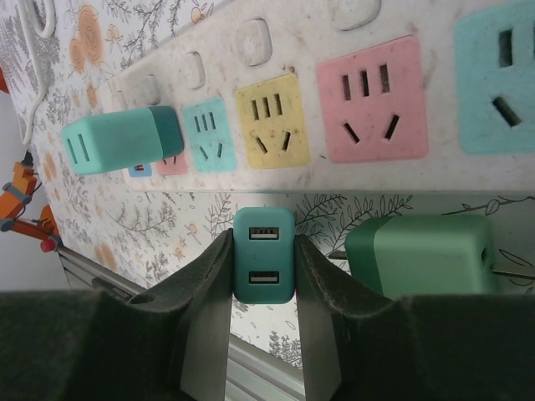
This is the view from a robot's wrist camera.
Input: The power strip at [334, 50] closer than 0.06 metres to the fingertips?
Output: No
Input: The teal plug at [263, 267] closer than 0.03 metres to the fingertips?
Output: Yes
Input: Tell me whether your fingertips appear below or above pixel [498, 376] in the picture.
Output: Above
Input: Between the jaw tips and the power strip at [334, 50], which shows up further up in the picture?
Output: The power strip at [334, 50]
